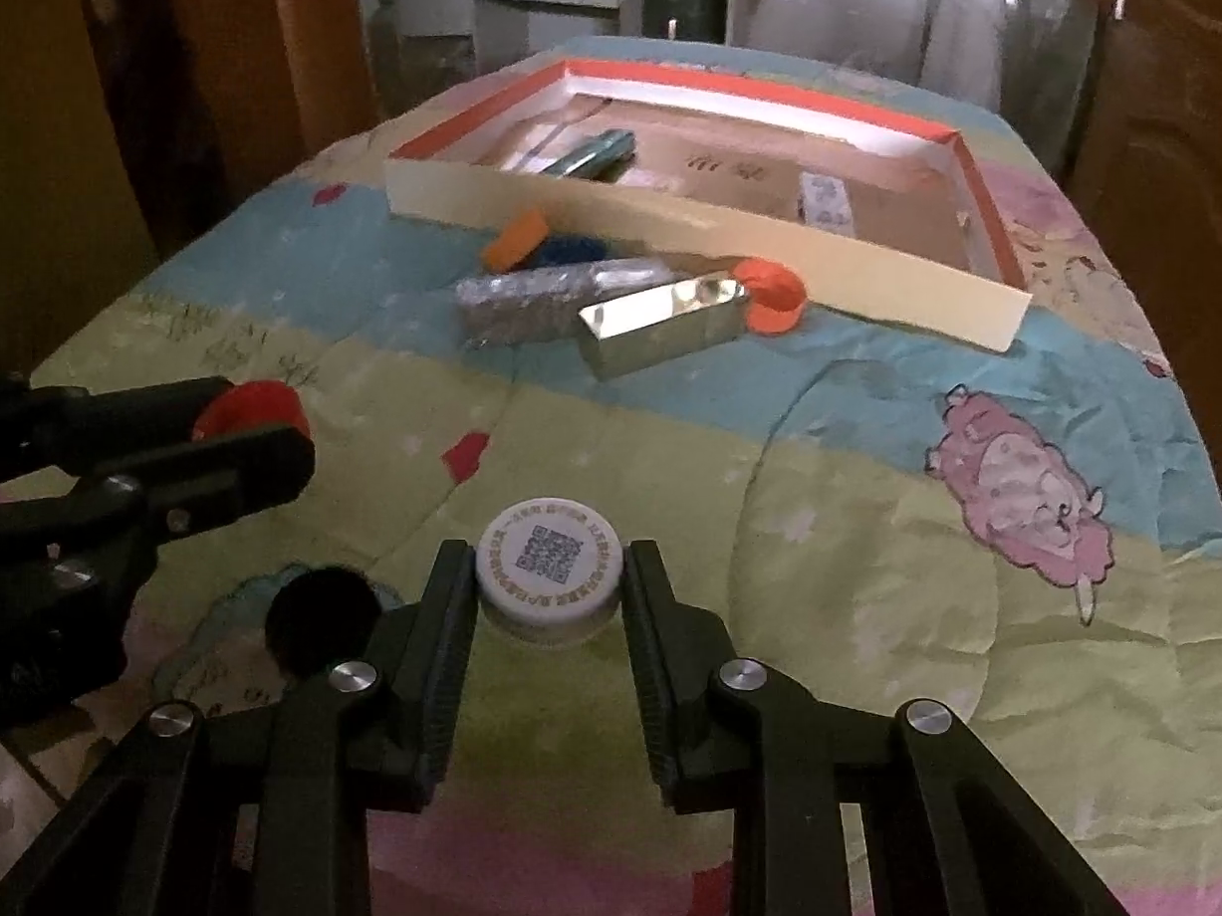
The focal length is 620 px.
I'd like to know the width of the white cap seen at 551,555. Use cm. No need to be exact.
Best guess: 3 cm.

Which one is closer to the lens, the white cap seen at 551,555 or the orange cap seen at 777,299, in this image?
I'd say the white cap.

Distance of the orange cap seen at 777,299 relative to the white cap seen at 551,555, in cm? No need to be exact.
Looks like 14 cm.

